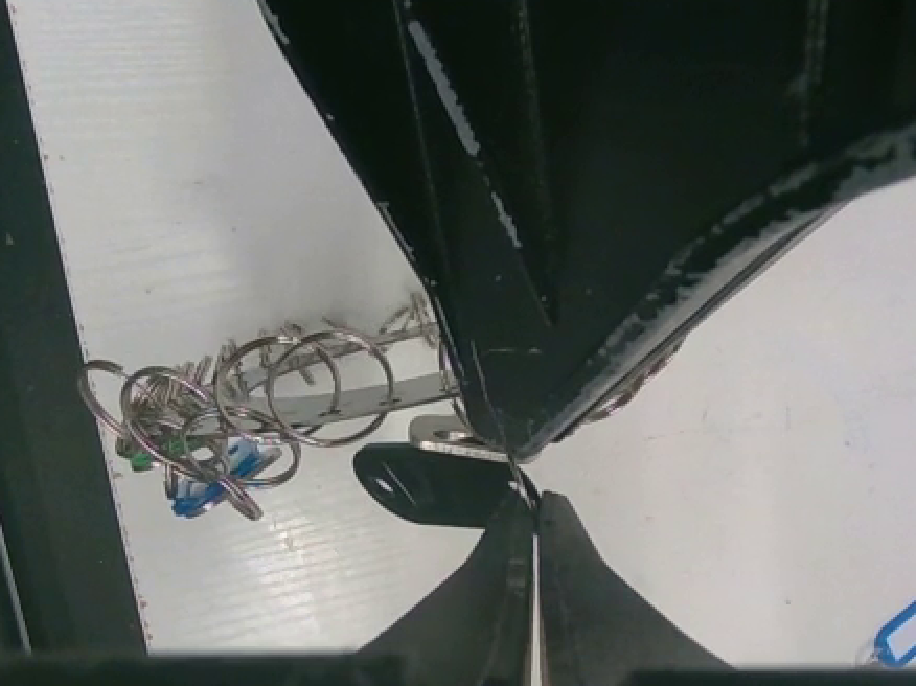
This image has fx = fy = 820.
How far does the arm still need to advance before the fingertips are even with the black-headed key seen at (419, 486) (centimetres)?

1.4 cm

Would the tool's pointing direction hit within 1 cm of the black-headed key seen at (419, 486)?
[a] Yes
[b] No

b

